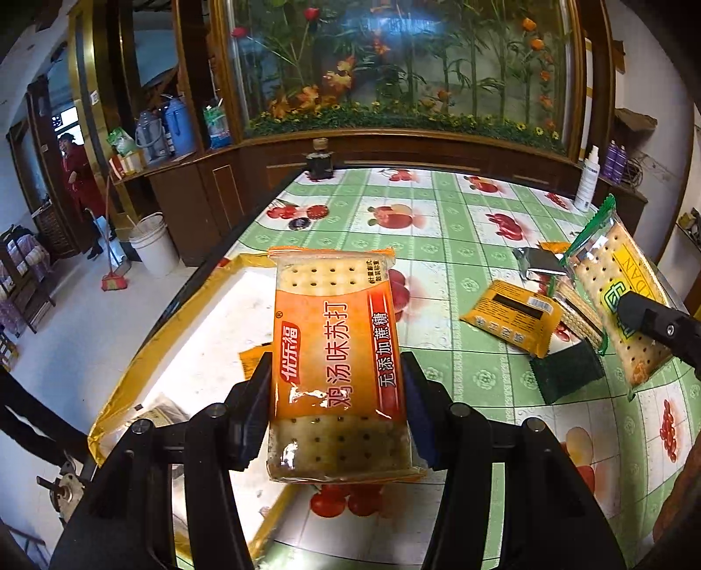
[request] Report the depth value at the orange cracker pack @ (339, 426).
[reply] About 91 mm
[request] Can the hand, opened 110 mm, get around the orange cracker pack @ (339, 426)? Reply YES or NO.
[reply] YES
